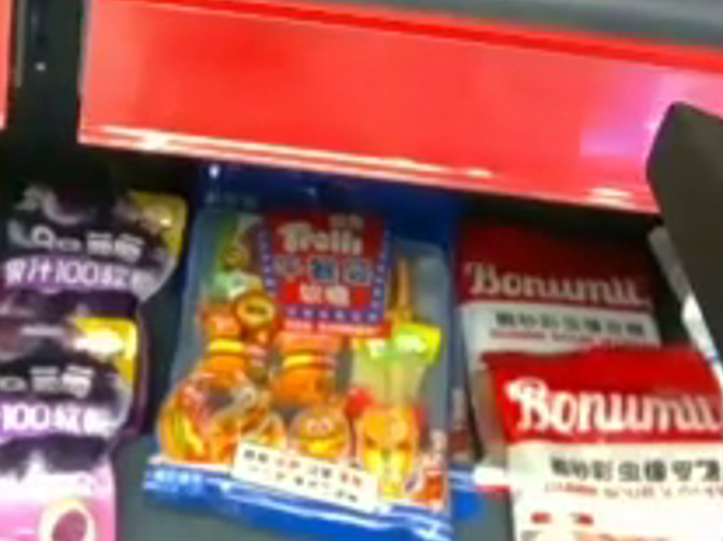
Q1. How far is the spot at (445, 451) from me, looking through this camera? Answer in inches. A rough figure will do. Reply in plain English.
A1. 25 inches.

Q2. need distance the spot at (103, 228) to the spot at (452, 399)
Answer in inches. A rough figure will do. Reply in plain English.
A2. Best guess: 9 inches.

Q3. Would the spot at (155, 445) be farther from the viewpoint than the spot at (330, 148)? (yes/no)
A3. yes

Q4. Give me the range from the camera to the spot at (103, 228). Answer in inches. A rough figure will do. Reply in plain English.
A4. I'd say 26 inches.

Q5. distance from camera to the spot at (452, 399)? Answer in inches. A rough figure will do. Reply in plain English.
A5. It's 26 inches away.

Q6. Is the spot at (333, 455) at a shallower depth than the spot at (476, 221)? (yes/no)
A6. yes

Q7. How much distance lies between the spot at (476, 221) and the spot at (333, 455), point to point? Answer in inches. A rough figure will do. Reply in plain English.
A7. My estimate is 8 inches.

